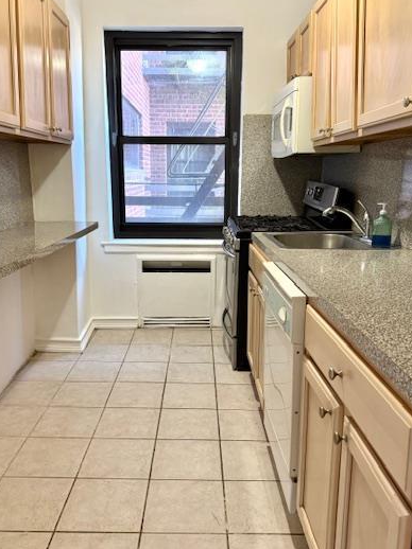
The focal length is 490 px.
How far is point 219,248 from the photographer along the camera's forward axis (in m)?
3.70

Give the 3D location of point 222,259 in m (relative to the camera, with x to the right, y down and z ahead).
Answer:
(0.12, -0.12, 3.71)

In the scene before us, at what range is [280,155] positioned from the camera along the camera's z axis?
10.3ft

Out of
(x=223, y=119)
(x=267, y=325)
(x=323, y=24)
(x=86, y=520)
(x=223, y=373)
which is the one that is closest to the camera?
(x=86, y=520)

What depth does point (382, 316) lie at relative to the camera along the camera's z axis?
1.16 metres

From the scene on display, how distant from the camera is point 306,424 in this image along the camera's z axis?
152cm

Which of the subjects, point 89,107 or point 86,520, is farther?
point 89,107

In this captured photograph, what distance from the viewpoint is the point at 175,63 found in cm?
359

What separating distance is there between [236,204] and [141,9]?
153 centimetres

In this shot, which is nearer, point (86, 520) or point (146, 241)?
point (86, 520)

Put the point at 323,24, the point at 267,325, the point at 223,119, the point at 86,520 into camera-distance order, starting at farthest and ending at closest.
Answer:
1. the point at 223,119
2. the point at 323,24
3. the point at 267,325
4. the point at 86,520

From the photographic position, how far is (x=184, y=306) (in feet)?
12.3

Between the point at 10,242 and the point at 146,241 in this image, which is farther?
the point at 146,241

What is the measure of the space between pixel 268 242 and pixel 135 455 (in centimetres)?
116

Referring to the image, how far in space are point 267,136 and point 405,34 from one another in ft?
6.55

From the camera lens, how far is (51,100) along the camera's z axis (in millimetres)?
2724

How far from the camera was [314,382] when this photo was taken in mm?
1391

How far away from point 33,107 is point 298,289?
171 centimetres

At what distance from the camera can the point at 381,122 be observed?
1.79 m

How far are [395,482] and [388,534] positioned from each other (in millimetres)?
98

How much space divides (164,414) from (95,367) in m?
0.78

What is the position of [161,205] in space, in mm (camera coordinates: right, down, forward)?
(-344, -542, 3805)

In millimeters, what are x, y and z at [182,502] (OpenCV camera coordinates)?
(-90, 856, 1856)
